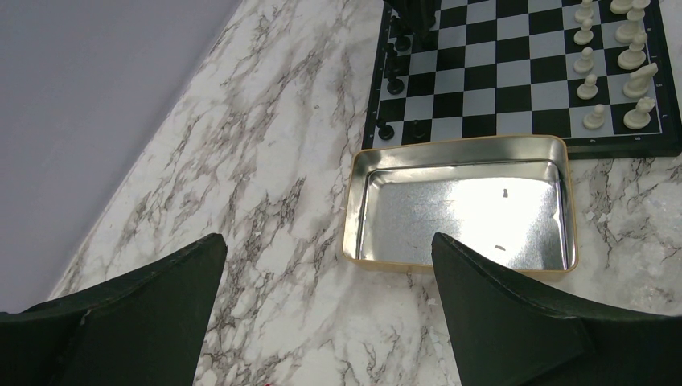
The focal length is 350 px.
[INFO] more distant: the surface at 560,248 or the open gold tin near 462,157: The open gold tin near 462,157
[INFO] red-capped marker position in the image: No red-capped marker in this image
